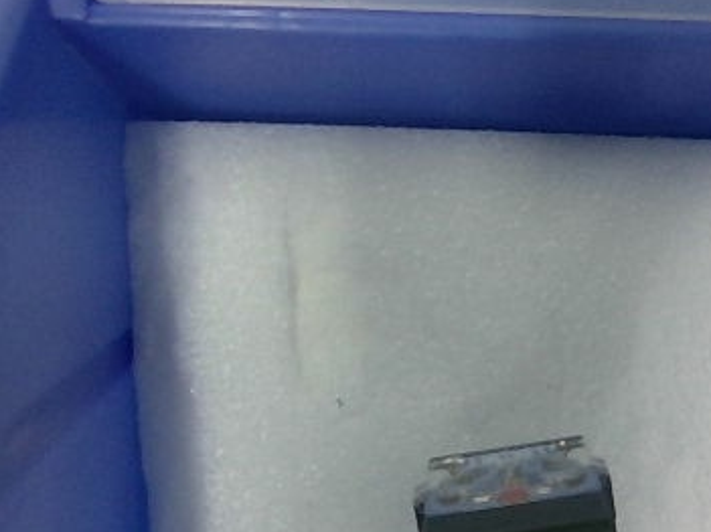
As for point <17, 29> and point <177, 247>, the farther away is point <177, 247>.
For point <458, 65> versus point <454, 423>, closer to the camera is point <458, 65>.
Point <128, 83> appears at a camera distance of twenty-one centimetres.
